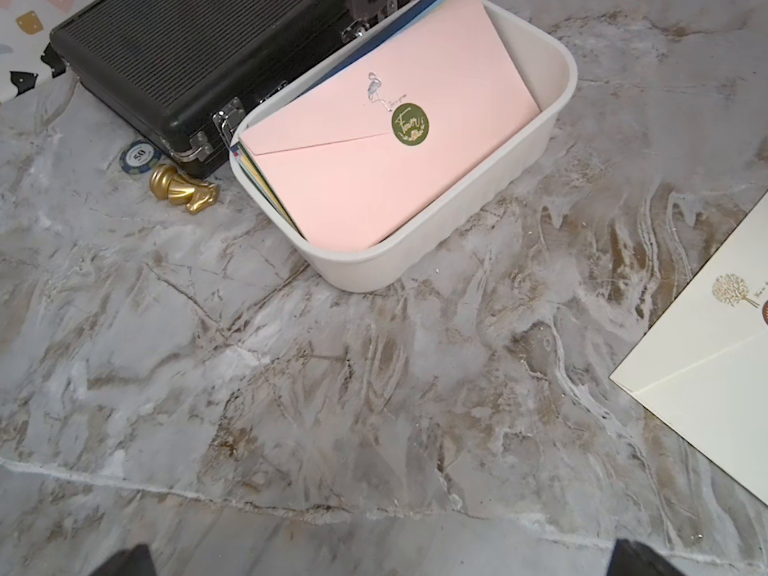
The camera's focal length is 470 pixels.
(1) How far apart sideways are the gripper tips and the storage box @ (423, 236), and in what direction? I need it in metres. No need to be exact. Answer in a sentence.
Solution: Lining my fingers up with the storage box @ (423, 236) takes a sideways move of 0.03 m right.
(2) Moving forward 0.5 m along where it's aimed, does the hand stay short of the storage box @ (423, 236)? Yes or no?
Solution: no
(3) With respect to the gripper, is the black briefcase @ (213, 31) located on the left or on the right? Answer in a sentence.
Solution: The side of the gripper that the black briefcase @ (213, 31) is on is the left.
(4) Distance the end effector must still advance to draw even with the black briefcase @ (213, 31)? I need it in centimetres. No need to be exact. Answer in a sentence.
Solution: In the pointing direction, the distance still to close between the jaws and the black briefcase @ (213, 31) is 40 cm.
